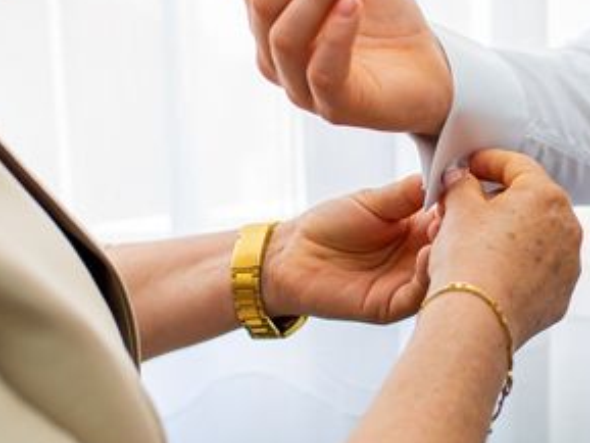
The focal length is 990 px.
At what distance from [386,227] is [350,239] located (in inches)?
1.6

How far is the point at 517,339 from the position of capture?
2.34 ft

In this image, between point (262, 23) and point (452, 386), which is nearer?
point (452, 386)

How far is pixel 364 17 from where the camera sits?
898 mm

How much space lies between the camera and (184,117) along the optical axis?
4.13ft

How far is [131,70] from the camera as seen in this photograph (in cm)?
126

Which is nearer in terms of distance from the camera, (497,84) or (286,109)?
(497,84)

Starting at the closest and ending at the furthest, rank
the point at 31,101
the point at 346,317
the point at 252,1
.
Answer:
the point at 252,1, the point at 346,317, the point at 31,101

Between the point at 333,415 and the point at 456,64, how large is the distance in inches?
25.4

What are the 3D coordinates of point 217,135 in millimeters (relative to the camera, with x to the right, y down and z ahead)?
(-99, -111, 1301)

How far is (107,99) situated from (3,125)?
13 centimetres

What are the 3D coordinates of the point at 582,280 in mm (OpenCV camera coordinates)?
(394, 81, 1336)

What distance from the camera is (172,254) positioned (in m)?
0.97

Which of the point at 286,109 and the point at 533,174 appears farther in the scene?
the point at 286,109

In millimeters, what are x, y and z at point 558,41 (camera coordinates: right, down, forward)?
(362, -247, 1339)

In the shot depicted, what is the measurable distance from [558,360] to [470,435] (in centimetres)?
87

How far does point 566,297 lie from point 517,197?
92mm

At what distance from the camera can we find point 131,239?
1314mm

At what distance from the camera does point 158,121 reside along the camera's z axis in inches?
50.4

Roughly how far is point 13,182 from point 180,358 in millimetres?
768

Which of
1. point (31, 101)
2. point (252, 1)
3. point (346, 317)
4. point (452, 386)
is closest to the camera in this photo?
point (452, 386)

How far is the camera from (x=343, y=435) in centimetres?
139

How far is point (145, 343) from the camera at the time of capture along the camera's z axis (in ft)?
3.06
